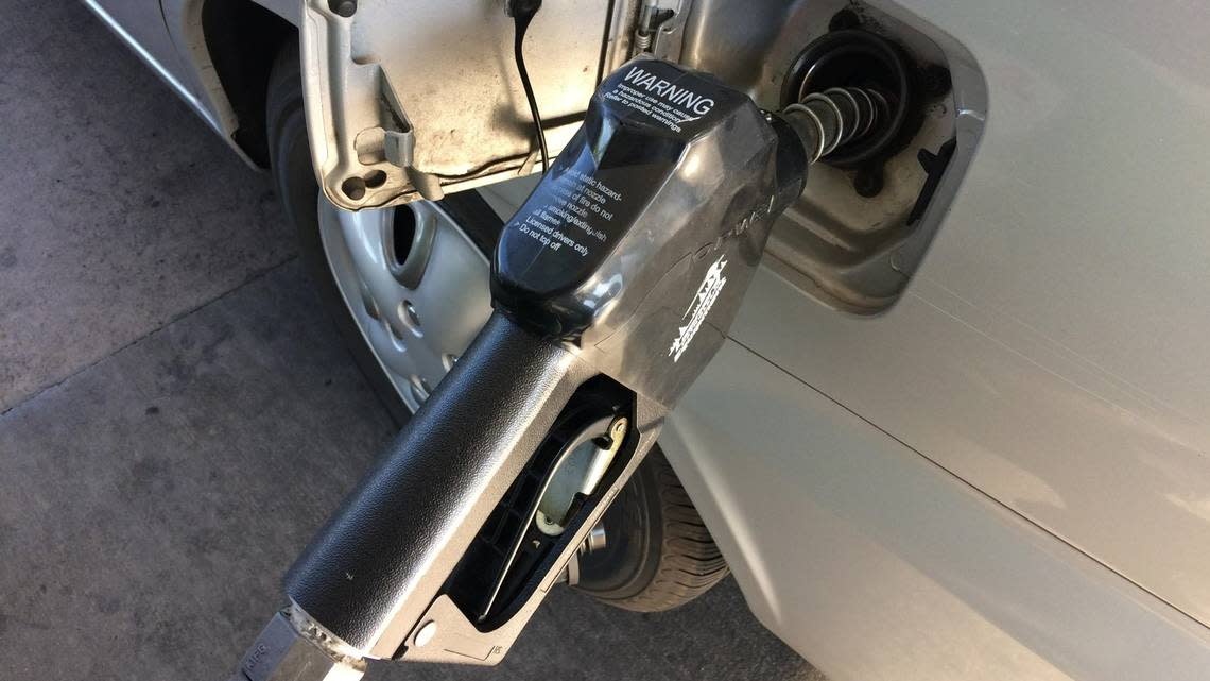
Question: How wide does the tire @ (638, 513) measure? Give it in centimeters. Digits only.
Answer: 18

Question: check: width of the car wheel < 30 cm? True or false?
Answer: true

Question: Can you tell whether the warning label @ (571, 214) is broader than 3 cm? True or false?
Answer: true

